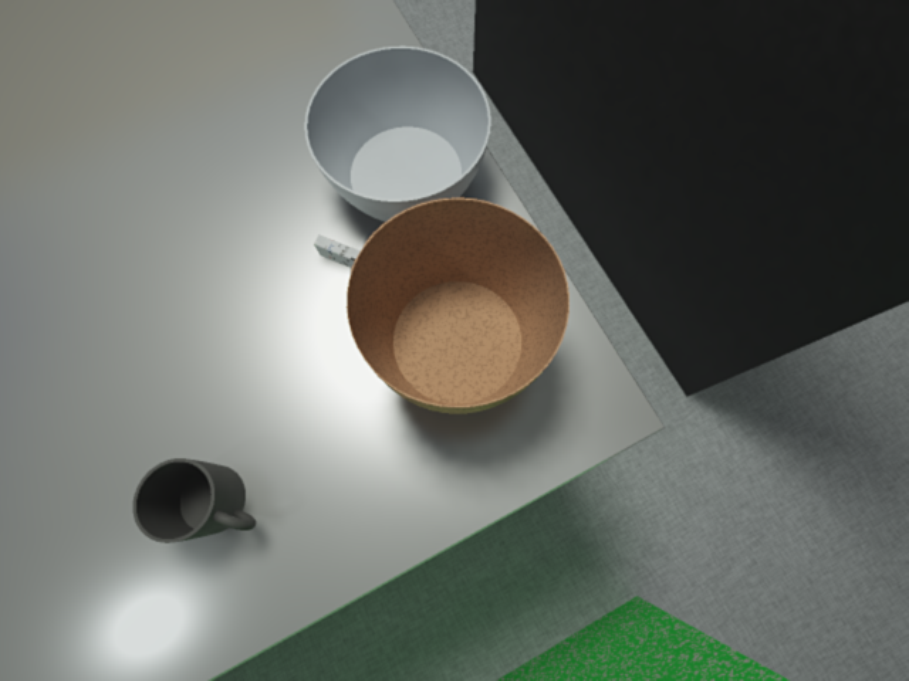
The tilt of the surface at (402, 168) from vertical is 90°.
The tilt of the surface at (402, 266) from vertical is 12°.
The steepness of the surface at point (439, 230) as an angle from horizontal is 83°.
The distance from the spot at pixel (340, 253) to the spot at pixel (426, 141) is 0.20 m.
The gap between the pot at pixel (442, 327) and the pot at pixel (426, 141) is 0.03 m.
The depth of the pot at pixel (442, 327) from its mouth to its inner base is 0.14 m.
